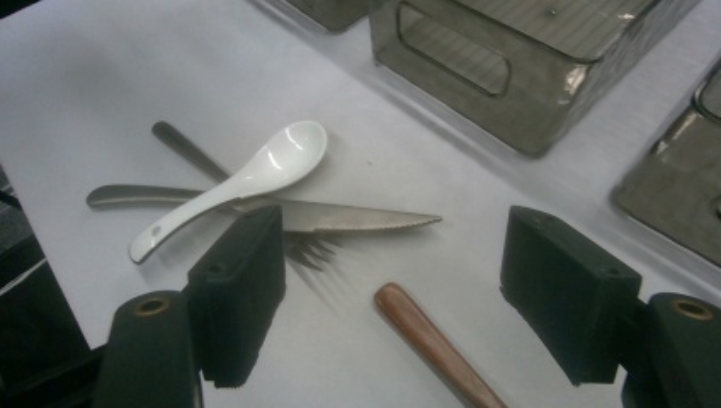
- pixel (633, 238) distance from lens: 20.0 cm
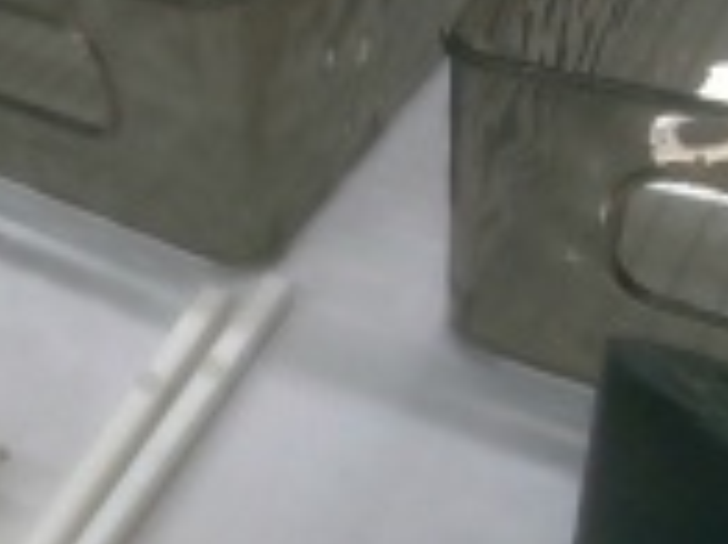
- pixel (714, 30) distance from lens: 34.6 cm
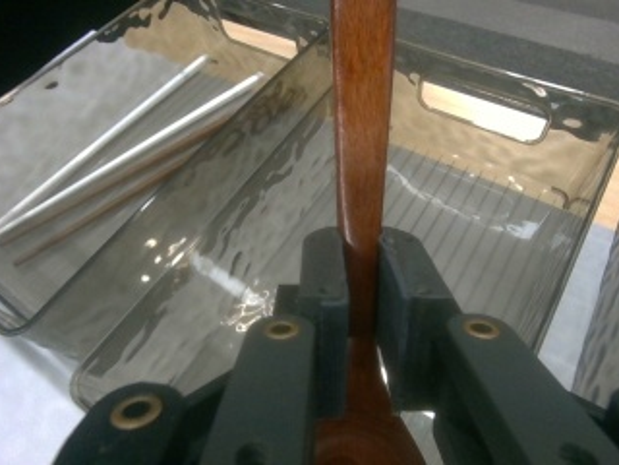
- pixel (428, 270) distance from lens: 8.0 cm
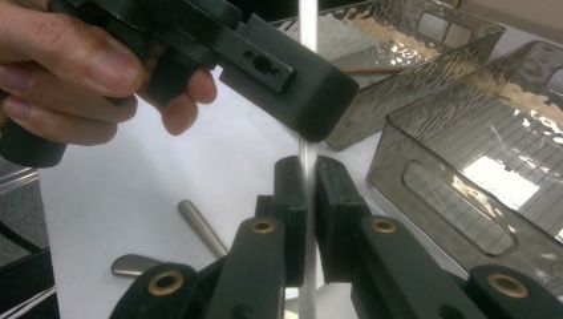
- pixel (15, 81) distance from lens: 11.9 cm
